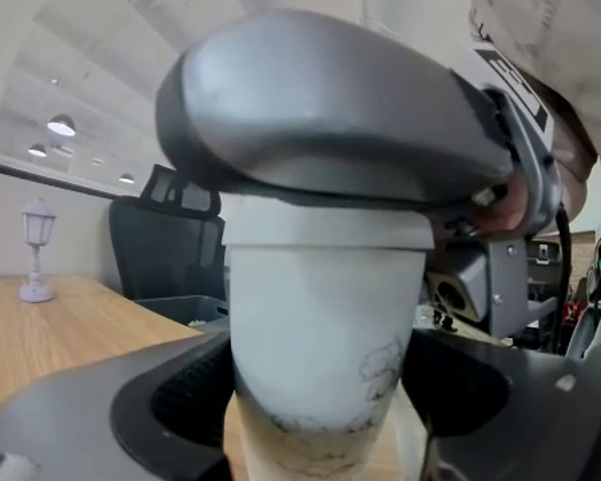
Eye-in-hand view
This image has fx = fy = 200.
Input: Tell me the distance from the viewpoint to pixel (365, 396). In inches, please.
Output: Around 2.4 in.
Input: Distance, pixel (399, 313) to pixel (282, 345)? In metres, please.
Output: Approximately 0.039 m.
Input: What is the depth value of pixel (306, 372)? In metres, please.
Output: It's about 0.059 m away.
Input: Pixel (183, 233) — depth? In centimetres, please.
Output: That's 78.5 cm.
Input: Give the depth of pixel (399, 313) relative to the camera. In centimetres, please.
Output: About 5.9 cm from the camera.
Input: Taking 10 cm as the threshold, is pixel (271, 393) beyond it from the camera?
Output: No
